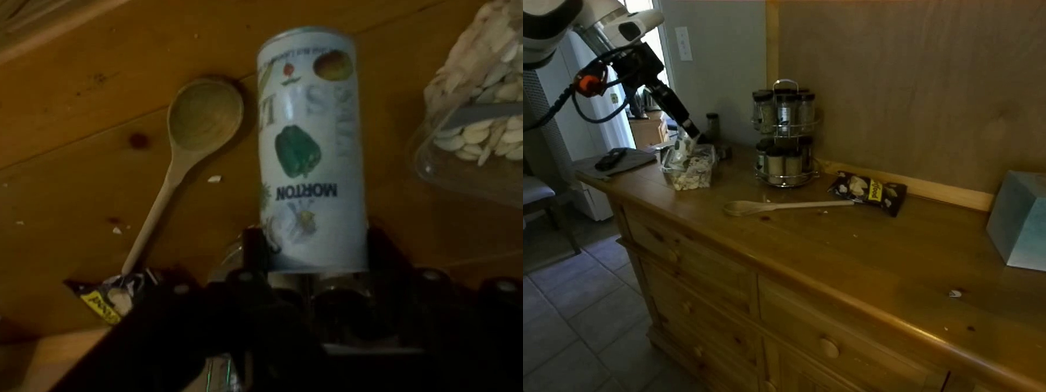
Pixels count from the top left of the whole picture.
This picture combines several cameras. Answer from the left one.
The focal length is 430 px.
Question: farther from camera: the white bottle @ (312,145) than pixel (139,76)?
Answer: no

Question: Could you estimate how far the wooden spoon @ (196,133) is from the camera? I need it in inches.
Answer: 13.3 inches

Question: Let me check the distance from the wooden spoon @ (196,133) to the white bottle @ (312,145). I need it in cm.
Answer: 20.1 centimetres

